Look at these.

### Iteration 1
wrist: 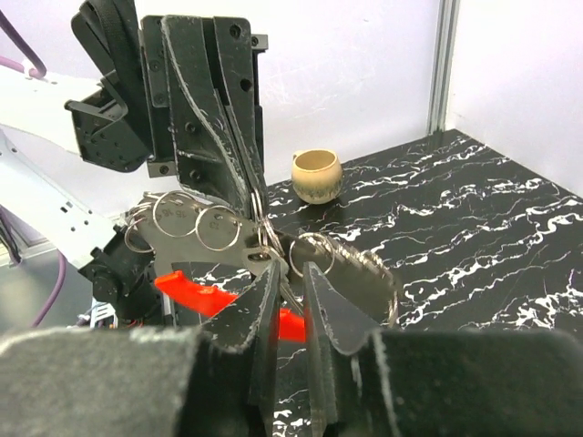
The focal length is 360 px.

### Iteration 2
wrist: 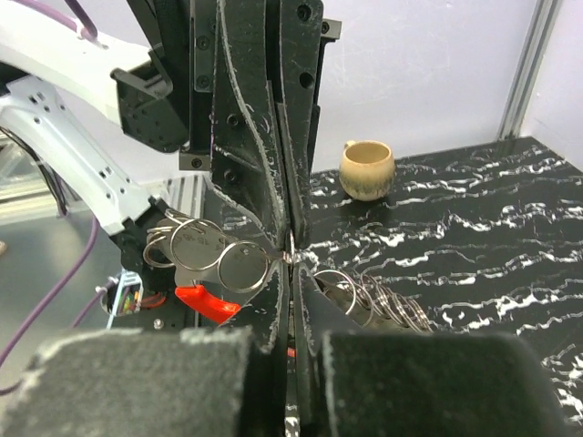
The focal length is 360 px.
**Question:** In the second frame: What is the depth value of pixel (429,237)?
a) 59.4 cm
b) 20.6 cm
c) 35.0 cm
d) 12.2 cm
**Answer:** a

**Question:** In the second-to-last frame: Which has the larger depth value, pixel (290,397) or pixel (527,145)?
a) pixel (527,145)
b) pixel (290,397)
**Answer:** a


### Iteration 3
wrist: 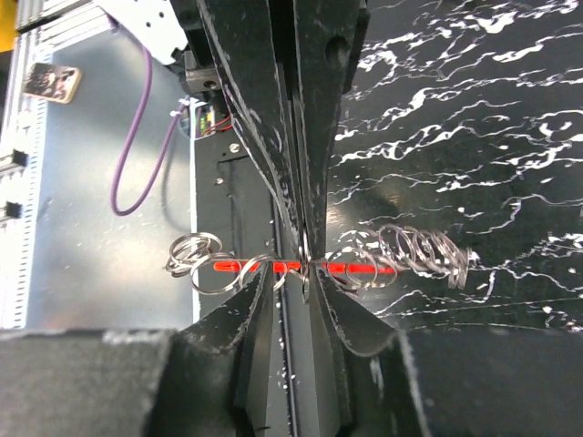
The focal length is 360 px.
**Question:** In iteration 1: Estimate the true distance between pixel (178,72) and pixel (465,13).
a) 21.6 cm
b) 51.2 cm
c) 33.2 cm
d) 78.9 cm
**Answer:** d


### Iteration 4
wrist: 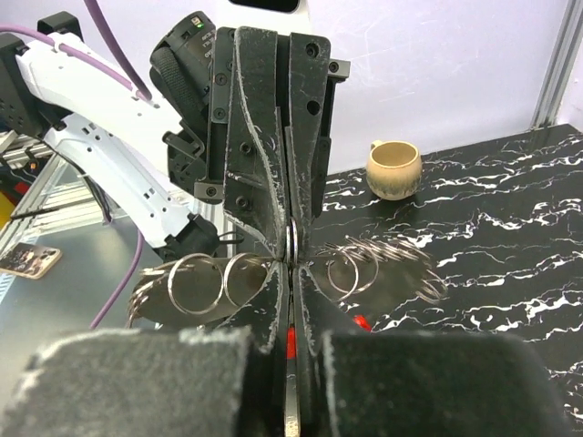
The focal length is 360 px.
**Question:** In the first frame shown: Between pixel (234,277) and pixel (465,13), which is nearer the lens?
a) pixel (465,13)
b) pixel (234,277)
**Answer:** b

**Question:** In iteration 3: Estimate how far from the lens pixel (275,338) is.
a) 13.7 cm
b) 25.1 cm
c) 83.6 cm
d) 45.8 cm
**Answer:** d

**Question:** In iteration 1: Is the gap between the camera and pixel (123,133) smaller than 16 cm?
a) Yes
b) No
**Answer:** b

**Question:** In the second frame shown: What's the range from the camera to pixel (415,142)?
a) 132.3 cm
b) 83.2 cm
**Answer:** b

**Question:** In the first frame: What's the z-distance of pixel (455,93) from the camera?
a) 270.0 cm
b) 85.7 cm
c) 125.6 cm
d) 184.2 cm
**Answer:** b

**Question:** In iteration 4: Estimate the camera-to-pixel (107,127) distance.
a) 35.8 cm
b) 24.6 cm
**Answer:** a

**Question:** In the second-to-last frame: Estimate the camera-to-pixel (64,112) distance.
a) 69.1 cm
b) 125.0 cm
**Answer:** a

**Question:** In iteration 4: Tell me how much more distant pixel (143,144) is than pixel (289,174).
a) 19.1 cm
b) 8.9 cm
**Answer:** a

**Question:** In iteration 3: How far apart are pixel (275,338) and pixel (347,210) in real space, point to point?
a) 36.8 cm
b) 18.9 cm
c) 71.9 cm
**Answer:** b

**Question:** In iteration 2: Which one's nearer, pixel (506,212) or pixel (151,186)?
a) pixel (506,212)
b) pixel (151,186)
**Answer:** a

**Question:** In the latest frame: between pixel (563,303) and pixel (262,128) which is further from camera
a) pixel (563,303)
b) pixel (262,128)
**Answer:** a

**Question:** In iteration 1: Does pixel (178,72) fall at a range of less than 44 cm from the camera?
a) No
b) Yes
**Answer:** b

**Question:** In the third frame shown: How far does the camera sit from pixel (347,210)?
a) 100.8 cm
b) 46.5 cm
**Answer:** b

